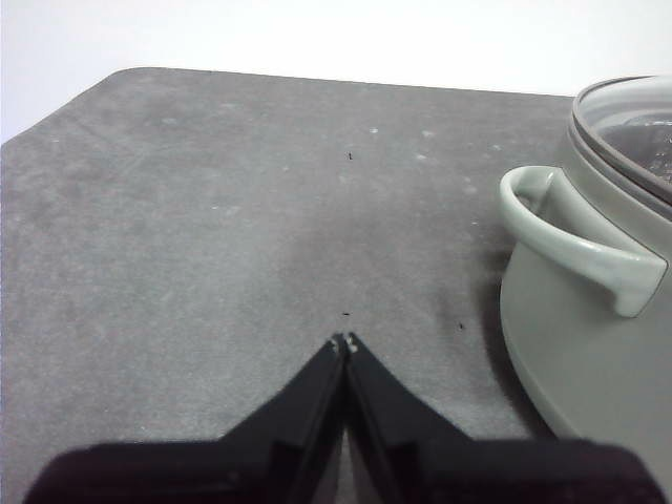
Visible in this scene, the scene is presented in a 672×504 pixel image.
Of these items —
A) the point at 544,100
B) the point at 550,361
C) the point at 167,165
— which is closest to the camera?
the point at 550,361

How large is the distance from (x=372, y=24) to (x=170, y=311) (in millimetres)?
562

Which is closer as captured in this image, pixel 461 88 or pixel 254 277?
pixel 254 277

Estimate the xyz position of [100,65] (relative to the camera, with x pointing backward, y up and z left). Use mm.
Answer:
(-719, 281, 366)

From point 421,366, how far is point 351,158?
11.19 inches

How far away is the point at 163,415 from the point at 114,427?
0.02m

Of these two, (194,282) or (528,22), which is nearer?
(194,282)

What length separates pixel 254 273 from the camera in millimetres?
331

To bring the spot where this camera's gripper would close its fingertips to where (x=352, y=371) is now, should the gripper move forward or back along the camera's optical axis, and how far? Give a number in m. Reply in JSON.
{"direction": "back", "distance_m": 0.028}

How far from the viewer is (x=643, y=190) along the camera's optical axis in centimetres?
16.5

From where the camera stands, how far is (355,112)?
618 millimetres

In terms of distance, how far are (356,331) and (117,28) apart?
0.64 m

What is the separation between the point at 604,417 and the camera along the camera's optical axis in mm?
190

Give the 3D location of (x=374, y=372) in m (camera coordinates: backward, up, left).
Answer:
(-0.105, -0.026, -0.007)

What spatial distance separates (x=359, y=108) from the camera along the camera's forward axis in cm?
63.0

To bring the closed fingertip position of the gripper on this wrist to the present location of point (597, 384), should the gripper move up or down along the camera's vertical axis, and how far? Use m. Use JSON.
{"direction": "down", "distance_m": 0.026}

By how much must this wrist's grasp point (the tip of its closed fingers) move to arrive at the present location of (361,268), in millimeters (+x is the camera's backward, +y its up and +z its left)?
(-214, 16, -13)

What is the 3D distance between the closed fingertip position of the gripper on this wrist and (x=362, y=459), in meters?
0.04

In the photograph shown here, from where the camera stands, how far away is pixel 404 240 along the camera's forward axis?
0.38 metres

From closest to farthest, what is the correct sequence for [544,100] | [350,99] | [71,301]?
[71,301]
[350,99]
[544,100]

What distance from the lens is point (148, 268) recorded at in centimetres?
32.8

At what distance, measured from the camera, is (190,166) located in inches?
18.08

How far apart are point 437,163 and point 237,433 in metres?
0.46

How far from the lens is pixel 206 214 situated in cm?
39.0

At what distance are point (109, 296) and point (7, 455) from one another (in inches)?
4.30

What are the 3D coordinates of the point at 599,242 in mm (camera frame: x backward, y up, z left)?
(-173, 4, -92)
